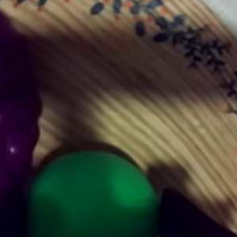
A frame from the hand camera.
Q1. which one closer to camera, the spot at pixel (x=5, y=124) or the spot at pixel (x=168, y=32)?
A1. the spot at pixel (x=5, y=124)

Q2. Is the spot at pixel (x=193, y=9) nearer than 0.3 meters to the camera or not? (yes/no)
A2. yes

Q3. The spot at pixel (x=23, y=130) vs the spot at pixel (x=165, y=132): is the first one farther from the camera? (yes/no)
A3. no

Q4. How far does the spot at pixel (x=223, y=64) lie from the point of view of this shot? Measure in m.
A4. 0.149 meters

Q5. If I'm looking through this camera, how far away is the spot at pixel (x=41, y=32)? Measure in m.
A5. 0.152 meters

